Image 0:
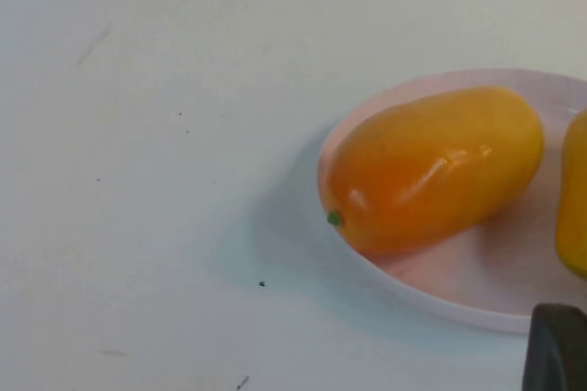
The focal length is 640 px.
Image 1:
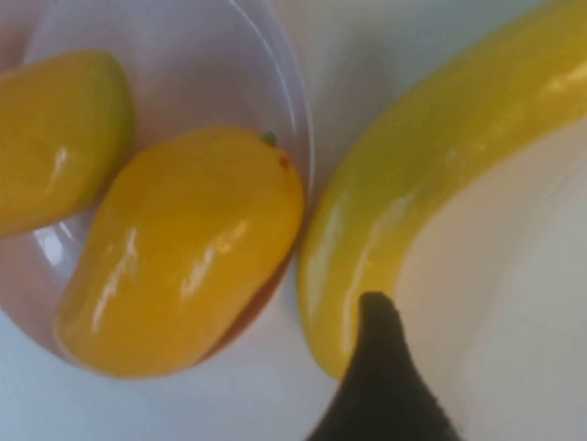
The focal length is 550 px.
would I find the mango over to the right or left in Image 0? right
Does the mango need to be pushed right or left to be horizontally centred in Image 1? right
